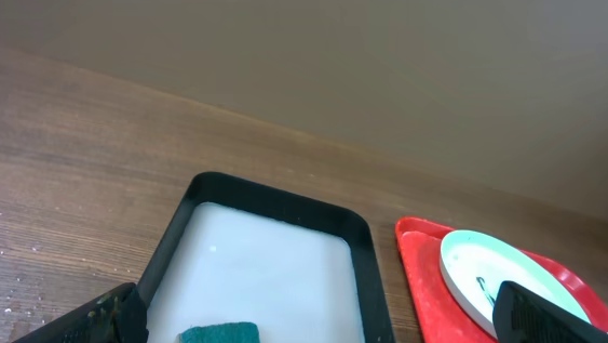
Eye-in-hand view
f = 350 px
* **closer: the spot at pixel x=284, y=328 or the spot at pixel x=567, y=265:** spot at pixel x=284, y=328
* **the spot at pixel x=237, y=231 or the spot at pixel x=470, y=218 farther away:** spot at pixel x=470, y=218
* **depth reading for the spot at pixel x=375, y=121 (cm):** 61.9
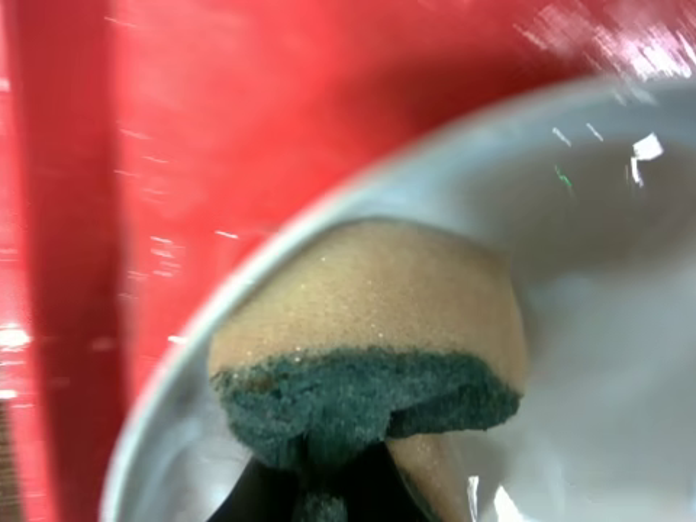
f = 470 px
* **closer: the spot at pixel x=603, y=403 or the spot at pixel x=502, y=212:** spot at pixel x=502, y=212
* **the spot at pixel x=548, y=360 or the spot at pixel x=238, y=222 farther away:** spot at pixel x=548, y=360
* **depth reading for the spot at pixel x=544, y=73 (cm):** 7.9
